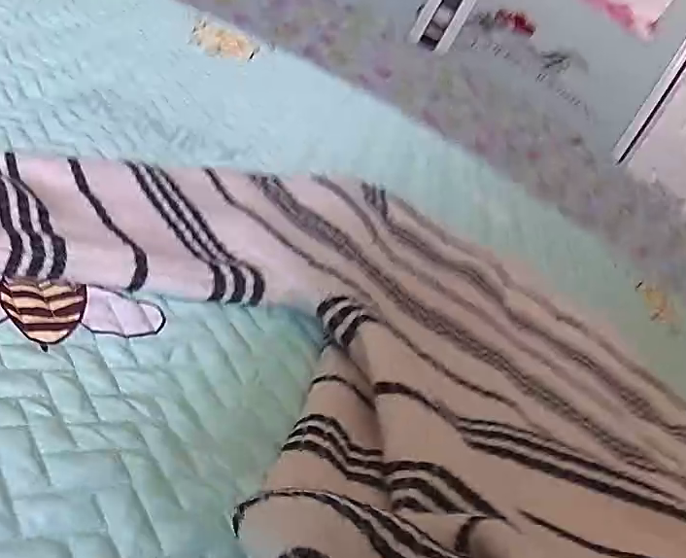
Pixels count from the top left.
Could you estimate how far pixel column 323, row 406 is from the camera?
30.5 cm

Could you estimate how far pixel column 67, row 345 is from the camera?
28.2 cm

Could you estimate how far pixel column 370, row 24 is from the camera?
135.4 cm

